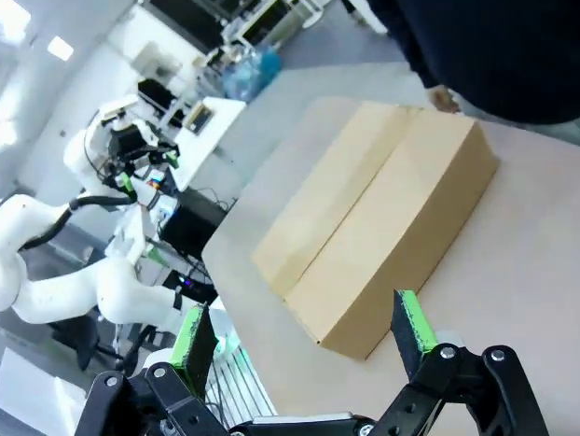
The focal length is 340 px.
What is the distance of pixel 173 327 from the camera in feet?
2.671

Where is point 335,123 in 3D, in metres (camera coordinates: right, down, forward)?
(0.114, -0.238, 0.833)

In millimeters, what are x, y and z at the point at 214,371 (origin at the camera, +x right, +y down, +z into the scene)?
(-208, 423, 864)

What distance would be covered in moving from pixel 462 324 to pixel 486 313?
33mm

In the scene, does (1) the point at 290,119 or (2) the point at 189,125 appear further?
(1) the point at 290,119

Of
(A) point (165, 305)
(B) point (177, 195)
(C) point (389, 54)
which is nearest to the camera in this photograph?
(A) point (165, 305)

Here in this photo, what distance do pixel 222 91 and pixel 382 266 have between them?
171.35 inches

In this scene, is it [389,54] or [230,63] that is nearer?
[389,54]

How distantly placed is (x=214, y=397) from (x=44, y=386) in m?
0.577

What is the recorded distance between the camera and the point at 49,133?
4127 millimetres

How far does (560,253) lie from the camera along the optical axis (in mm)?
310

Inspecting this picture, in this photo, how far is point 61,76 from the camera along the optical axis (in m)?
3.555

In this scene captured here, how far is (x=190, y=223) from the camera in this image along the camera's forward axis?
1782mm

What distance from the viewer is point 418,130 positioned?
44.9 cm

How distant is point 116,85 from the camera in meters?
4.310

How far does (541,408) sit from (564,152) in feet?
1.087

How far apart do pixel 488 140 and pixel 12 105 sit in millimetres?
4106

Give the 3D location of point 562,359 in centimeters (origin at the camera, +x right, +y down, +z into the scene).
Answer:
(28.8, 14.6, 25.1)

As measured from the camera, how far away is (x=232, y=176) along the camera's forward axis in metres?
3.161

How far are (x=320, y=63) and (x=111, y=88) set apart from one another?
313.1 cm

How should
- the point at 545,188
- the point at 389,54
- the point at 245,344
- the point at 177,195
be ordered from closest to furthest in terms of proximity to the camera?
the point at 545,188 → the point at 245,344 → the point at 177,195 → the point at 389,54

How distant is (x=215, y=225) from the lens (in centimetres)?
189.6

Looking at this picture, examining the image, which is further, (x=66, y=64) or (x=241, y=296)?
(x=66, y=64)
